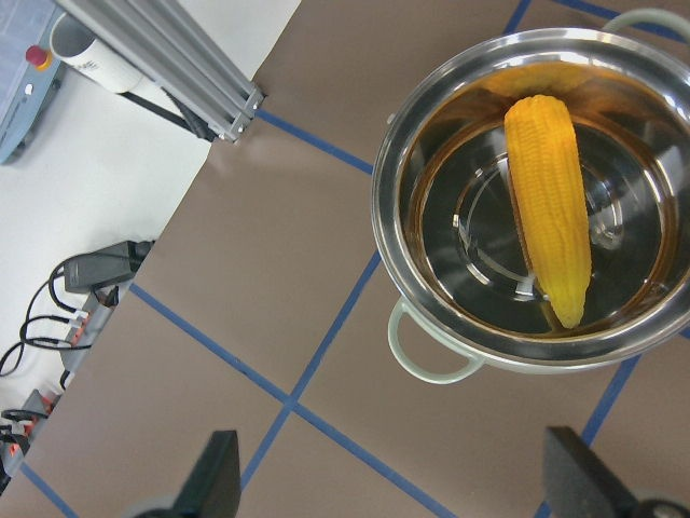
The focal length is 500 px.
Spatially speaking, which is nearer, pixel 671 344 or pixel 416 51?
pixel 671 344

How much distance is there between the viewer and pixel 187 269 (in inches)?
21.64

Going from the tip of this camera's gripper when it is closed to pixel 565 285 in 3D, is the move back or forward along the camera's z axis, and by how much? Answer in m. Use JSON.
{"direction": "forward", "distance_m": 0.205}

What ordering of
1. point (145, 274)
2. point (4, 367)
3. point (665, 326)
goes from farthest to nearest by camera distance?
point (4, 367) → point (145, 274) → point (665, 326)

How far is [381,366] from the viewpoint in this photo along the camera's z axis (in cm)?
47.2

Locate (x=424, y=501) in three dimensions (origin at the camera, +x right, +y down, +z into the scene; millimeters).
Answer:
(66, 215, 440)

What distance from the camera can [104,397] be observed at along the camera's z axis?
0.549 m

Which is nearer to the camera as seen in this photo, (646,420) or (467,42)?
(646,420)

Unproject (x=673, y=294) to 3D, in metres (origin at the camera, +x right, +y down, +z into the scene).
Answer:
(0.202, 0.022, 0.310)

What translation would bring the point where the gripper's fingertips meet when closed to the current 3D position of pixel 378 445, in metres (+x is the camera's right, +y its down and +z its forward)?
(0.015, 0.114, 0.299)

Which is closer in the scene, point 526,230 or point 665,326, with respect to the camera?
point 665,326

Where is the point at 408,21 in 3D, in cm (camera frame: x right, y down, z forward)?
(6.2, -25.4, 53.3)

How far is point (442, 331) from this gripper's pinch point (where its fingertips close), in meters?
0.179

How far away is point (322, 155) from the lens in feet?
1.740

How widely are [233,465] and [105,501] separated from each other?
1.604 feet

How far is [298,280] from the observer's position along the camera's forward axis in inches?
20.15

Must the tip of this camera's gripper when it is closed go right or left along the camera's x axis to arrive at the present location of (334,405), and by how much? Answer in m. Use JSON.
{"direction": "left", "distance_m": 0.026}

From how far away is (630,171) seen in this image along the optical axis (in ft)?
1.282

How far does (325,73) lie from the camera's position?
1.798 ft

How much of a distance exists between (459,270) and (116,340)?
1.269 feet

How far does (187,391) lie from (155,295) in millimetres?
113

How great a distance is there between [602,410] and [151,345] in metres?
0.447

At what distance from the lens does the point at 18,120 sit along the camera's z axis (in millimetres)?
741

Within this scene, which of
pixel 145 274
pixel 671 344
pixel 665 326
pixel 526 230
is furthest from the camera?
pixel 145 274

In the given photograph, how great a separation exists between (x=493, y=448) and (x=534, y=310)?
13.0 centimetres

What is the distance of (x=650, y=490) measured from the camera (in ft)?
1.299

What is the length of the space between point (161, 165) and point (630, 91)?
1.825 ft
